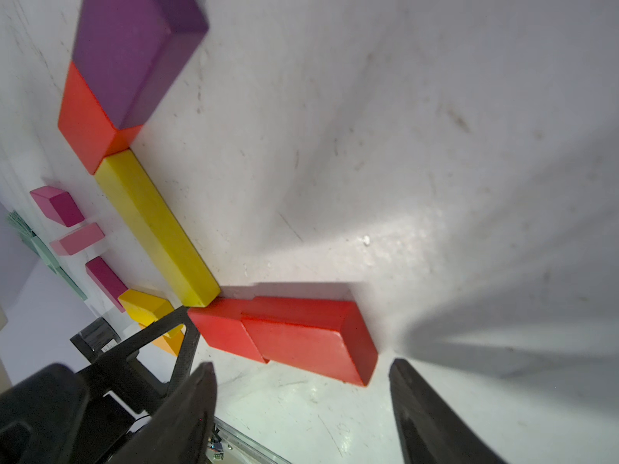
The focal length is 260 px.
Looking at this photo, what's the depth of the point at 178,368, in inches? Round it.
That's 7 in.
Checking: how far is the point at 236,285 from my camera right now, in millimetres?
It's about 148 mm away.
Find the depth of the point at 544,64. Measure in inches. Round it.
Roughly 2 in.
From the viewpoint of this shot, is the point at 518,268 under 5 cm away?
no
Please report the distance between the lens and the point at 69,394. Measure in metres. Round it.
The depth is 0.08 m.
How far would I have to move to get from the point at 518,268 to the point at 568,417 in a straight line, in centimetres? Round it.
Looks like 5 cm.
